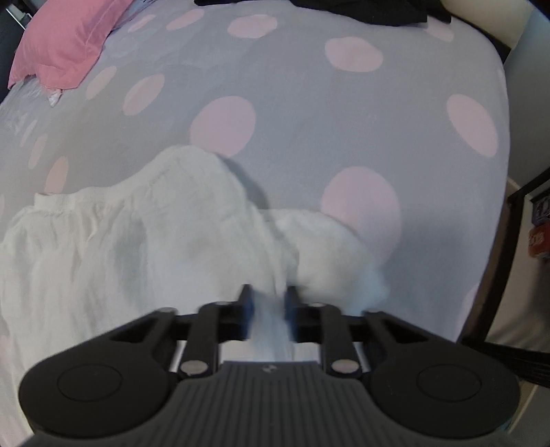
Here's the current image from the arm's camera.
From the viewpoint of this photo, the spot at pixel column 253, row 145 is 21.4 cm away.
Straight-line distance, the spot at pixel column 301, row 108 to the spot at pixel column 440, row 315: 21.4 cm.
From the spot at pixel column 79, row 360 to the spot at pixel column 201, row 293 it is 11.2 cm.
From the lens, the spot at pixel column 364, row 235 is about 18.0 cm away.
The camera is separated from the spot at pixel column 301, row 108 by 21.8 cm.
The depth of the spot at pixel column 440, row 315 is 15.7 cm.
From the lens, the spot at pixel column 79, row 360 is about 4.9 cm away.
Looking at the spot at pixel column 416, row 71 and the spot at pixel column 201, row 293, the camera sits closer to the spot at pixel column 201, row 293.
